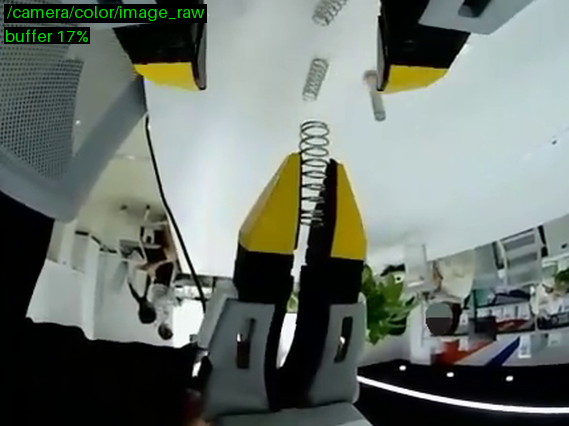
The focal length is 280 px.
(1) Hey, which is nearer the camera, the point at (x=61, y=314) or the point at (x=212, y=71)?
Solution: The point at (x=212, y=71), I think.
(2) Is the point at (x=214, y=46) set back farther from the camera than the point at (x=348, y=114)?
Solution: No.
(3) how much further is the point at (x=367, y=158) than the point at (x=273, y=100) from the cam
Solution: The point at (x=367, y=158) is 115 mm farther back.
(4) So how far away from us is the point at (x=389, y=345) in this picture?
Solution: Estimated at 6011 mm.
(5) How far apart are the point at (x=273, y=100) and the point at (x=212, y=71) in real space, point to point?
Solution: That's roughly 77 mm.
